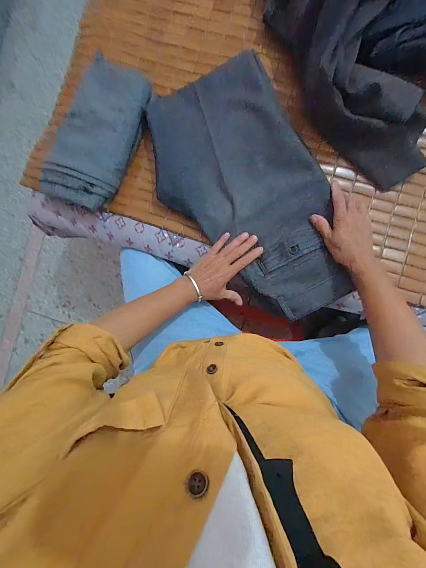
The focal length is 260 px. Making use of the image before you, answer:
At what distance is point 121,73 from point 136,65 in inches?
1.50

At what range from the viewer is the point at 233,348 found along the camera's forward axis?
0.357 m

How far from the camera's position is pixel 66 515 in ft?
0.456

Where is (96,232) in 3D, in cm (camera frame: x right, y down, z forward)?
(-24.9, -11.0, 55.8)

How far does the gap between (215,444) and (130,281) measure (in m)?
0.428

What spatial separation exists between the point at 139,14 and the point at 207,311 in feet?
2.064

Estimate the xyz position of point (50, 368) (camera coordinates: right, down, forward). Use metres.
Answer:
(-0.170, 0.088, 0.273)

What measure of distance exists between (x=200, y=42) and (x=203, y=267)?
1.574ft

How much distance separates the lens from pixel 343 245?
1.381 ft

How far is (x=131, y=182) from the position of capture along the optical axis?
541mm

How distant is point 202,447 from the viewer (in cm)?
16.5

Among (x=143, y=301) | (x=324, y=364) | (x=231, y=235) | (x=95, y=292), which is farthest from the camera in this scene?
(x=95, y=292)

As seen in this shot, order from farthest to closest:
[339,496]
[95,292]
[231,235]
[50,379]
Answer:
[95,292] > [231,235] > [50,379] > [339,496]

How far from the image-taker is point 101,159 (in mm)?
504

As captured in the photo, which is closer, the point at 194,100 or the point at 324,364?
the point at 324,364

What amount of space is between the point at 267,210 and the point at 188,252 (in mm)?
173

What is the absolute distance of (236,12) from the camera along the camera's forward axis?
0.529 metres

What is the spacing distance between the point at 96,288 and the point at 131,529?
104.9 centimetres

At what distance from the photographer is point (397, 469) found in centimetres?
23.8

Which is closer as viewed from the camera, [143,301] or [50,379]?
[50,379]

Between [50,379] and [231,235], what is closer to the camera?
[50,379]

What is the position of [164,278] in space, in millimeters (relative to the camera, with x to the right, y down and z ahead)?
(-102, -11, 542)

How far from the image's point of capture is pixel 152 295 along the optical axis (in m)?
0.394
